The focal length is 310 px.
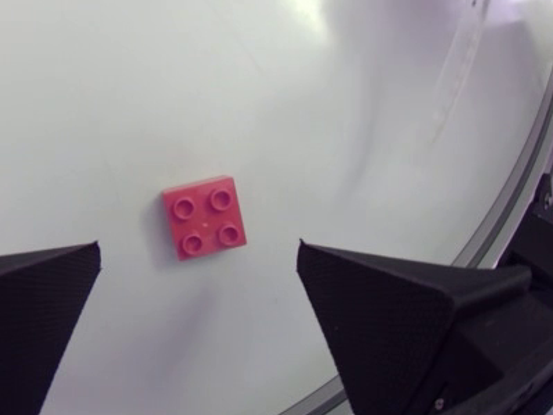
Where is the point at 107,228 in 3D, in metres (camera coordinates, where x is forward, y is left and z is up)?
(0.138, 0.082, -0.012)

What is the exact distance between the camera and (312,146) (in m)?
0.167

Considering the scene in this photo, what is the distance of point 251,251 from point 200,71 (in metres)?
0.096

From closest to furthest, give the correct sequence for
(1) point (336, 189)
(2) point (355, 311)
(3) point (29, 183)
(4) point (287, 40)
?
(2) point (355, 311) → (3) point (29, 183) → (4) point (287, 40) → (1) point (336, 189)

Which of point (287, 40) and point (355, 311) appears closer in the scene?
point (355, 311)

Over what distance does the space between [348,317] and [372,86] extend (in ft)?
0.469

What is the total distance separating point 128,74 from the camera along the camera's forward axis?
0.129 m

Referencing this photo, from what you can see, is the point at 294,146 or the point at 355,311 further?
the point at 294,146

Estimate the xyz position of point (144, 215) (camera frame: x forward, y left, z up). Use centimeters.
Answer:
(14.3, 6.3, -0.5)

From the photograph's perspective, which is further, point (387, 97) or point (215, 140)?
point (387, 97)

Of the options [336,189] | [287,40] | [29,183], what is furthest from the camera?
[336,189]

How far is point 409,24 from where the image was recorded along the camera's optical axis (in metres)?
0.183

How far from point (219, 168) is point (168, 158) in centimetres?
2.6

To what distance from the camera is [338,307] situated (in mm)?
88

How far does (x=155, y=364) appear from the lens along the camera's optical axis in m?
0.158

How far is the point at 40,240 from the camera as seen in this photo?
0.126m

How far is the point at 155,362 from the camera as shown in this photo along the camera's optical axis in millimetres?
158

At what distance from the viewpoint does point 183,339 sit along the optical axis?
16.0 centimetres

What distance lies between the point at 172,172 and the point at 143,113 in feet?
0.107

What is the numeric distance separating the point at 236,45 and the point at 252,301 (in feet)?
0.452

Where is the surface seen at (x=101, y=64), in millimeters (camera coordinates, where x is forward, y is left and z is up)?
(124, 83, 69)

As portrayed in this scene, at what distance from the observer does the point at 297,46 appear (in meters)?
0.157

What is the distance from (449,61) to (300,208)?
17.0 centimetres
